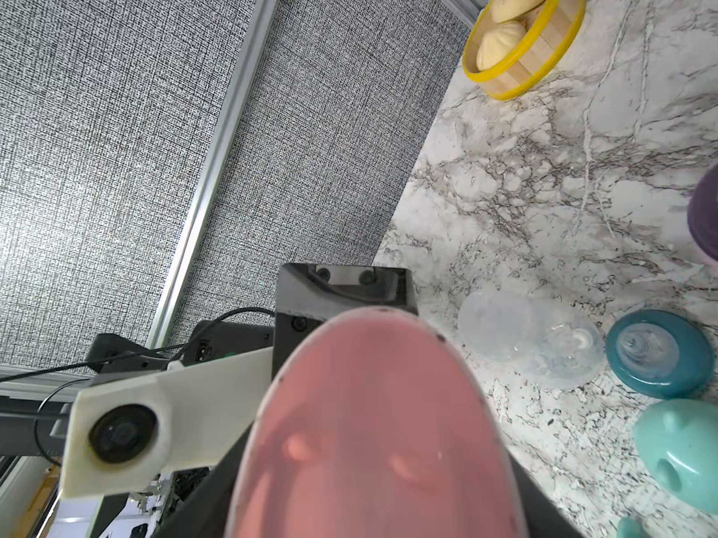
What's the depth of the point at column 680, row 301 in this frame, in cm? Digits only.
25.2
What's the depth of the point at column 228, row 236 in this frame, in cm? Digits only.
67.4
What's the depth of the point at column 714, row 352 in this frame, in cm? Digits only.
22.8
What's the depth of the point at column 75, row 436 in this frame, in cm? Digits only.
11.5
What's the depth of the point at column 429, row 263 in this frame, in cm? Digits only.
55.5
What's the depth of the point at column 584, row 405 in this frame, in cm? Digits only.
29.3
